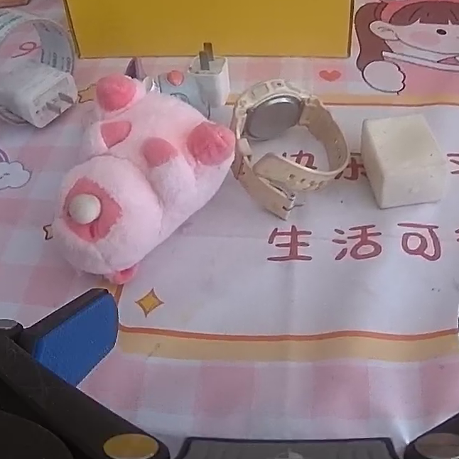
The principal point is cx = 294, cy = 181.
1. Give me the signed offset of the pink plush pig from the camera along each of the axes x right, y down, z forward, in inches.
(-2.5, -0.1, 10.0)
